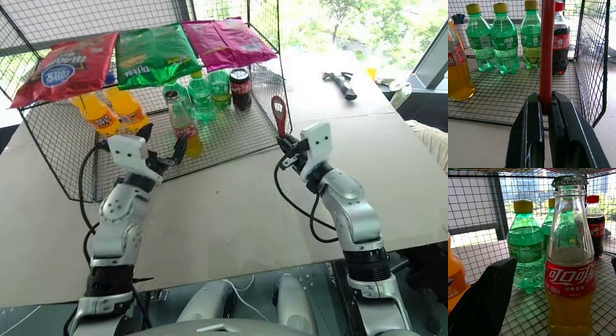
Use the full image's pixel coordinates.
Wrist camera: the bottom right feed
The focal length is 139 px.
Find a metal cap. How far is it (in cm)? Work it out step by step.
Location: (569, 181)
Edge pixels: (552, 182), (586, 179)
Apparent span = sqrt((586 - 552)^2 + (182 - 179)^2) = 34 px
Physical span ≈ 2.9 cm
Depth = focal length * physical span / apparent span = 139 * 2.9 / 34 = 11.9 cm
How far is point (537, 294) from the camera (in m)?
0.245
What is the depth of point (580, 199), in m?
0.125
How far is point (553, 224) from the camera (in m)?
0.131
